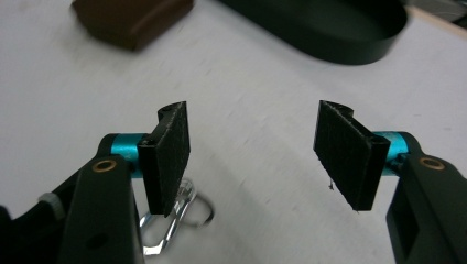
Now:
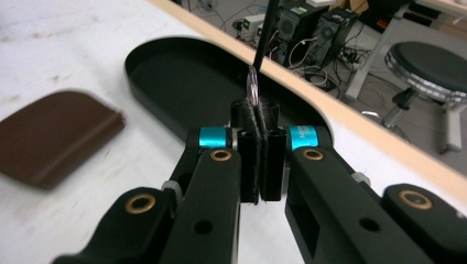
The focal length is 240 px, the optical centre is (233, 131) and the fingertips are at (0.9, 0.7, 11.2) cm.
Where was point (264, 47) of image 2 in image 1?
out of view
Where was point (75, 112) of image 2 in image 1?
out of view
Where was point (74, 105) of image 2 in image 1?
out of view
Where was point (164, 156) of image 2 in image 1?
[235, 32]
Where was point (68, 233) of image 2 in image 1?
[162, 83]
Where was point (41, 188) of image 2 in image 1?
[130, 50]
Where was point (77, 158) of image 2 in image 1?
[158, 24]
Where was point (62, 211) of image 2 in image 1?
[152, 68]
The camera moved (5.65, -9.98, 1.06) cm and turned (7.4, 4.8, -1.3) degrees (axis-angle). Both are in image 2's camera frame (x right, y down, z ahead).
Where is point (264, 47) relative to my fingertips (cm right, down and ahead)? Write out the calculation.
Same point in image 1: out of view, so can't triangulate
Estimated depth: about 30.3 cm
Right of the camera = (x - centre x) * depth / focal length = (264 - 233) * 30.3 / 240 = 3.9 cm
Down from the camera = (y - centre y) * depth / focal length = (47 - 131) * 30.3 / 240 = -10.6 cm
From the fingertips = (right, down, depth) - fingertips = (3.9, -10.6, 30.3) - (0.9, 0.7, 11.2) = (3.0, -11.3, 19.1) cm
Between the fingers? no
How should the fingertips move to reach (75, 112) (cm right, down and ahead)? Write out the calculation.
Same point in image 1: out of view, so can't triangulate
Estimated depth: about 24.0 cm
Right of the camera = (x - centre x) * depth / focal length = (75 - 233) * 24.0 / 240 = -15.8 cm
Down from the camera = (y - centre y) * depth / focal length = (112 - 131) * 24.0 / 240 = -1.9 cm
From the fingertips = (right, down, depth) - fingertips = (-15.8, -1.9, 24.0) - (0.9, 0.7, 11.2) = (-16.7, -2.6, 12.8) cm
Between the fingers? no
